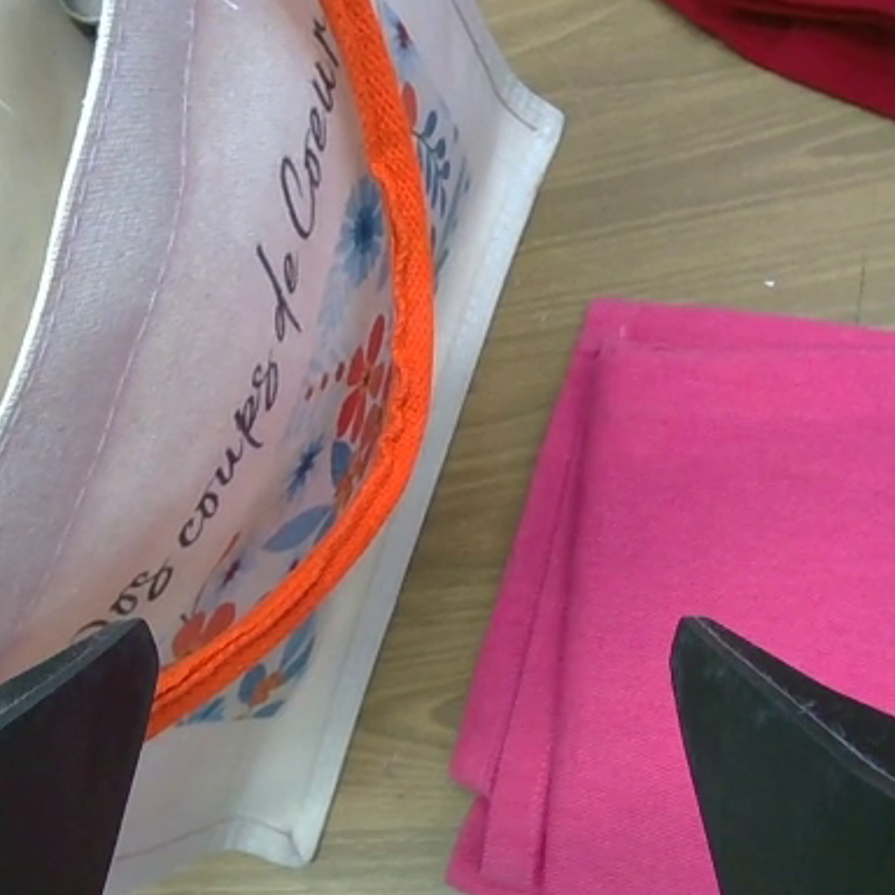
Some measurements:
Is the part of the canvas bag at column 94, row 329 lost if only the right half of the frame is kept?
yes
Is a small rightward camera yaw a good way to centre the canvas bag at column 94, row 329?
no
